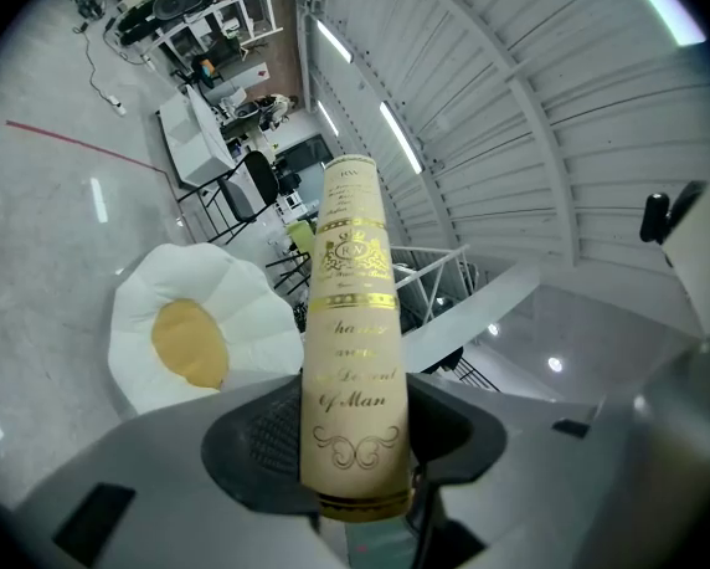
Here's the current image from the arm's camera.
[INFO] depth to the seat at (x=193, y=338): 0.63 m
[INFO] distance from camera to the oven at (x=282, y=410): not in frame
